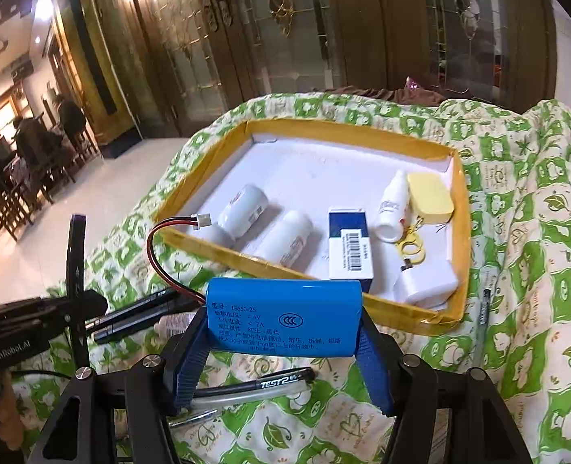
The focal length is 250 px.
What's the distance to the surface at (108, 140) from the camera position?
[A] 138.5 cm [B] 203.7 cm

[B]

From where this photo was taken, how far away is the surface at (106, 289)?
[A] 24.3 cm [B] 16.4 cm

[A]

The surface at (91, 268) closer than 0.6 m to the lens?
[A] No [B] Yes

[B]

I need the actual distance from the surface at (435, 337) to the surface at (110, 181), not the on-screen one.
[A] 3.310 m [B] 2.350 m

[B]

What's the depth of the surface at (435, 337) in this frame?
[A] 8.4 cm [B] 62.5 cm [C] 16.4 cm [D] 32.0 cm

[C]

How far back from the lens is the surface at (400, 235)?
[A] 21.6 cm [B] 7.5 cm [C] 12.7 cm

[A]

